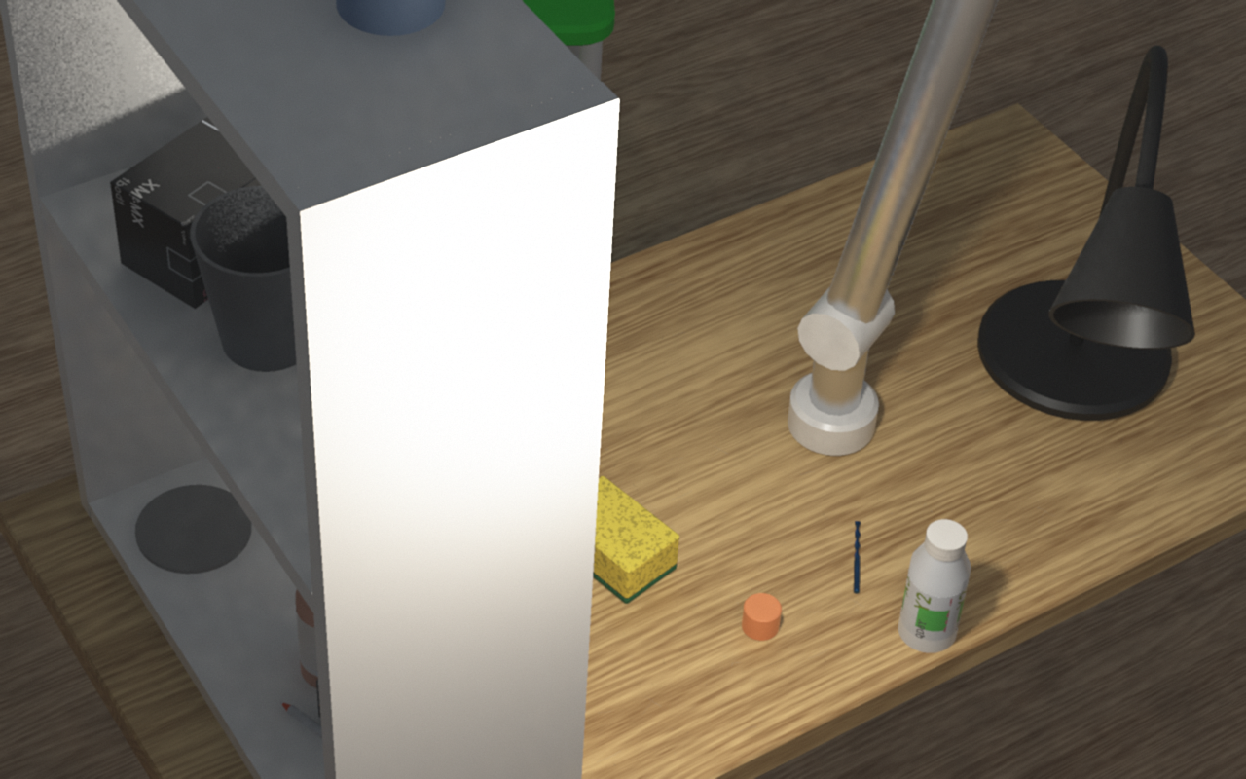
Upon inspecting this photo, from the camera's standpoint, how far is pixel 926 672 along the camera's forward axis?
186.0 centimetres

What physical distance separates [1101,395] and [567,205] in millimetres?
846

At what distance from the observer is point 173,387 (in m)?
1.573

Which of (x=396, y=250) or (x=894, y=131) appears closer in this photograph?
(x=396, y=250)

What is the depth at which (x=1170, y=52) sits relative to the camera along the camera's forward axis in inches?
149.86

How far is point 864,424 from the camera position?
1.997m

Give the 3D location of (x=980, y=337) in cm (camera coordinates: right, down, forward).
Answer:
(30.6, -4.5, 210.1)

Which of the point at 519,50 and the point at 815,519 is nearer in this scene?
the point at 519,50

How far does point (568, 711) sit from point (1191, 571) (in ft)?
5.159

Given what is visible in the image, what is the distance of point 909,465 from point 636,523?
0.254 m

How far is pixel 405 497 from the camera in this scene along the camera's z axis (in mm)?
1415

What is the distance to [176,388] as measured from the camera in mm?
1572

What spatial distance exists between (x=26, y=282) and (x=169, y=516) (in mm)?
1505

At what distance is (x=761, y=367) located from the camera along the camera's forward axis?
208.4cm

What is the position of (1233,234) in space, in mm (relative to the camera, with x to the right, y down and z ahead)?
(872, -222, 3505)

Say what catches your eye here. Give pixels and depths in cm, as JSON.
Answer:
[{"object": "cylinder", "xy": [761, 616], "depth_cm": 185.8}]

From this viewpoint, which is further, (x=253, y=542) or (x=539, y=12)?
(x=539, y=12)

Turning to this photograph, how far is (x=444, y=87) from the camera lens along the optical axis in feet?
4.269
